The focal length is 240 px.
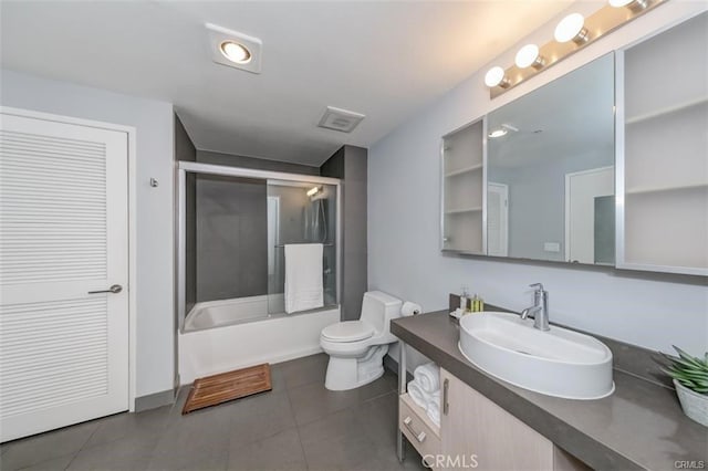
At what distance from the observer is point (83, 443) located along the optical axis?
1441 millimetres

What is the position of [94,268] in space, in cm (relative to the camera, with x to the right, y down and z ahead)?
(-176, 22, 163)

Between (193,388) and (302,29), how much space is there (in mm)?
2593

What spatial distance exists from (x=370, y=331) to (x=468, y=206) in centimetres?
128

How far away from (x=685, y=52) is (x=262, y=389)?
2.80 m

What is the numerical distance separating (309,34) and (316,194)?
164cm

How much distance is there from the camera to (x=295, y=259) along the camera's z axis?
255 cm

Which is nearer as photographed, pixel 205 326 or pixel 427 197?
pixel 427 197

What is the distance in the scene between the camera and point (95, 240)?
5.33 ft

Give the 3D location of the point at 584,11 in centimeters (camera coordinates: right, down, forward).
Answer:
(96, -93, 100)

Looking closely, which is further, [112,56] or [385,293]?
[385,293]

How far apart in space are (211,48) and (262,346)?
2316 millimetres

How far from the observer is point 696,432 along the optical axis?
603 millimetres

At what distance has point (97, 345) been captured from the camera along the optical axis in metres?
1.63

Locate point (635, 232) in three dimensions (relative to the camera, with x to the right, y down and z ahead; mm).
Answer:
(1033, -10, 881)

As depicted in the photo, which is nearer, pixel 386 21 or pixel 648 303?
pixel 648 303

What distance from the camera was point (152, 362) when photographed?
175cm

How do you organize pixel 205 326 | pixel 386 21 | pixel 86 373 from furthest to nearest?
pixel 205 326 > pixel 86 373 > pixel 386 21

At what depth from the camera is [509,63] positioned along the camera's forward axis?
4.26 feet

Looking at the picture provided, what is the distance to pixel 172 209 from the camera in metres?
1.82

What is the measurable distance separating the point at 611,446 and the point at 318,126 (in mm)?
2377

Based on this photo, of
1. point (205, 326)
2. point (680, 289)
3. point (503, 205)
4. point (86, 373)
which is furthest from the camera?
point (205, 326)

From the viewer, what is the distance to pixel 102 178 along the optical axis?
1.63 meters
